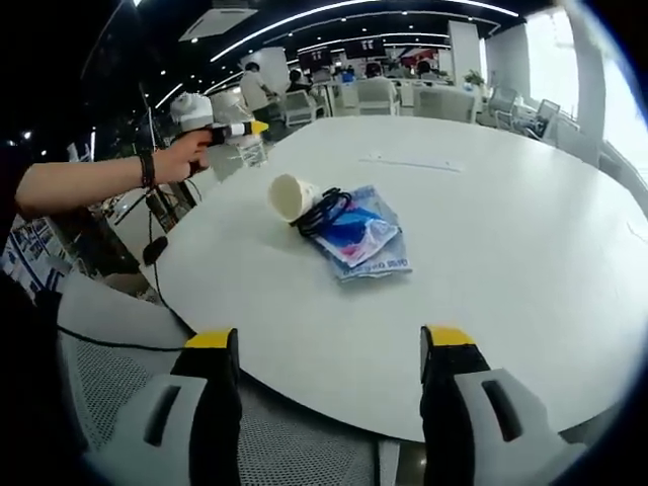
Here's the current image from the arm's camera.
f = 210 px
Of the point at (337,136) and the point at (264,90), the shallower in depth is the point at (337,136).
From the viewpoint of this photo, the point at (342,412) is 170 mm away.
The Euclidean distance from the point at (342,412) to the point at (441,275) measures 220 mm.
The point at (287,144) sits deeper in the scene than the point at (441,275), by 570 mm.
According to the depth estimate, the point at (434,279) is 269 mm from the camera.
